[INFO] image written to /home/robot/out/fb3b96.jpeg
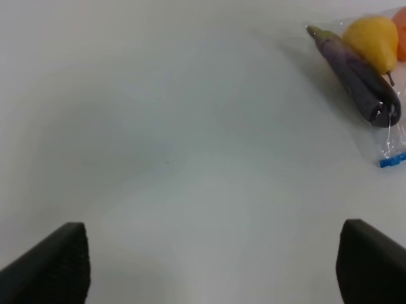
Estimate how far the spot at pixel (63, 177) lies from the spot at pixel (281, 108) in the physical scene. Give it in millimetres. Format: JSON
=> {"answer_mm": 237}
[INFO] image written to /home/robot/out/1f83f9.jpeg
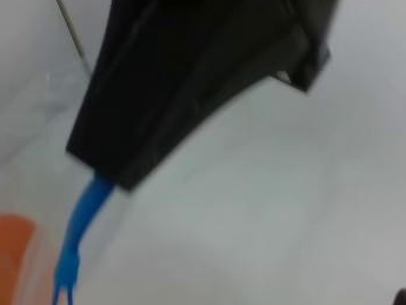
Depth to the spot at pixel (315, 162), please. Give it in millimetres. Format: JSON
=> {"answer_mm": 465}
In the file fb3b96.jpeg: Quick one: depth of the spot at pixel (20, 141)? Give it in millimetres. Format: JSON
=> {"answer_mm": 383}
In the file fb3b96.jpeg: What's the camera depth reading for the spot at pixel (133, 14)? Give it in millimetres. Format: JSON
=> {"answer_mm": 483}
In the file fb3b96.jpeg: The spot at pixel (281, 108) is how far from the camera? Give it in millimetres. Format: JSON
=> {"answer_mm": 426}
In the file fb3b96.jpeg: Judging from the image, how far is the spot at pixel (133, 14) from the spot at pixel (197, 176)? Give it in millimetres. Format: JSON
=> {"answer_mm": 236}
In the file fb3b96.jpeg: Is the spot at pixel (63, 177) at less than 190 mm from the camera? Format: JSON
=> {"answer": false}
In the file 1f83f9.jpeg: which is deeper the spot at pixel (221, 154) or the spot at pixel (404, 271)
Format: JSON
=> {"answer": "spot at pixel (221, 154)"}
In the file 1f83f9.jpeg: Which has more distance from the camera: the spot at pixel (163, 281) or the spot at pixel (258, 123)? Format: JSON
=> {"answer": "spot at pixel (258, 123)"}
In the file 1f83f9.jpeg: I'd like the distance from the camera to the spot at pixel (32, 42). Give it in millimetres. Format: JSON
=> {"answer_mm": 524}
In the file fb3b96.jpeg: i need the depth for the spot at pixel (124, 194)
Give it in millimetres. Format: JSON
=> {"answer_mm": 364}
